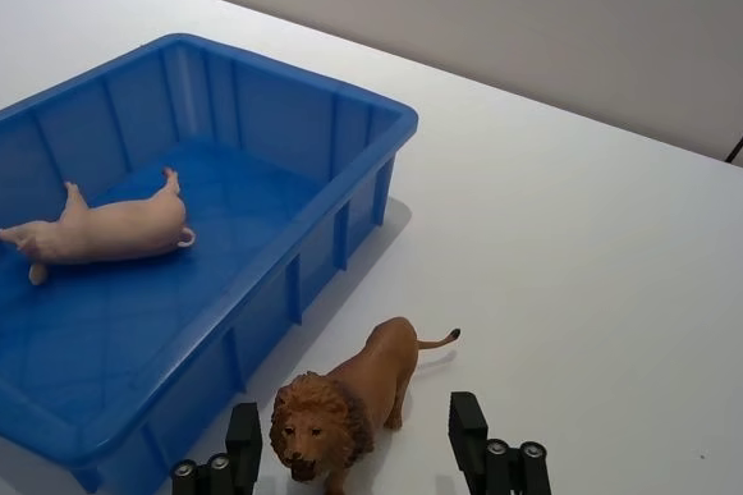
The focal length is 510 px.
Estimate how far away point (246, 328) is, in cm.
21.1
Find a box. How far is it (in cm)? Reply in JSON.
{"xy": [317, 95], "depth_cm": 29.7}
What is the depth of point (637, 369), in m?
0.259
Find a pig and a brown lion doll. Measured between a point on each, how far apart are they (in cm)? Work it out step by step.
Pig: pixel (99, 229), depth ≈ 25.9 cm
Brown lion doll: pixel (343, 407), depth ≈ 15.9 cm
Gap across the image ≈ 14.2 cm
Depth gap = 25.9 - 15.9 = 10.0 cm
Distance = √(gap across the image² + depth gap²) = √(14.2² + 10.0²) = 17.4 cm
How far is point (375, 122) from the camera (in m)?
0.290
